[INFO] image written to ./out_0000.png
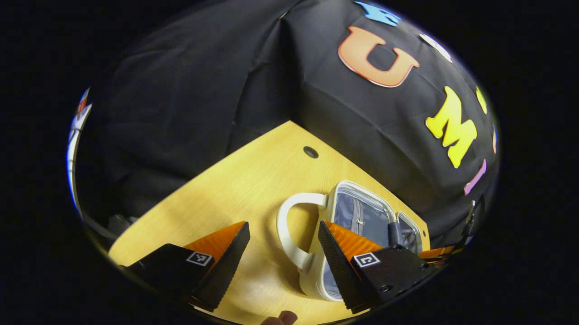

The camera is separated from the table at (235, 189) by 217 mm.
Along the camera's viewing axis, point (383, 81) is 290 mm out.
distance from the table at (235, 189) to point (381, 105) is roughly 464 mm
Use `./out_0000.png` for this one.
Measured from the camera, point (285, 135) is 405 mm away.
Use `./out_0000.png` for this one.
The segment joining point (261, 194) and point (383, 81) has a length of 480 mm.
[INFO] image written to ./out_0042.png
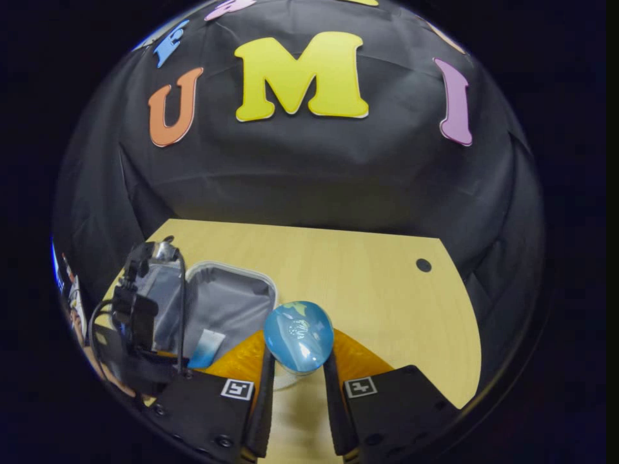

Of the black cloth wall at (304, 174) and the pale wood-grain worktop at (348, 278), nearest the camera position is the pale wood-grain worktop.
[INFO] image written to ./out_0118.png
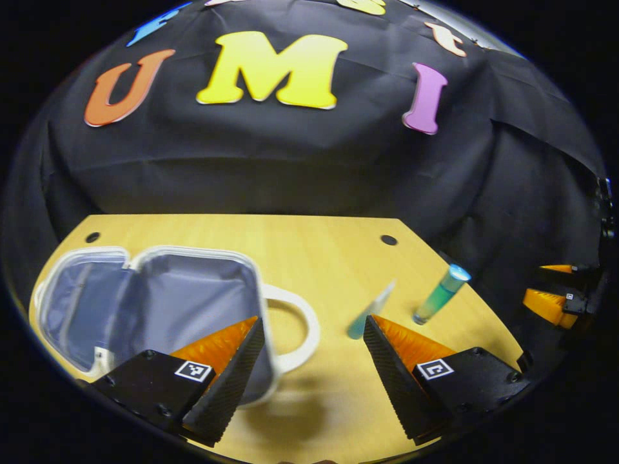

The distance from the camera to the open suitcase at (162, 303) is 235 mm.
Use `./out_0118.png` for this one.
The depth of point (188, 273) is 304 mm.
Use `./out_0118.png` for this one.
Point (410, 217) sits 653 mm from the camera.
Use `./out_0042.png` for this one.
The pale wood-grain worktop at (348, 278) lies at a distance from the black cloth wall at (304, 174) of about 351 mm.
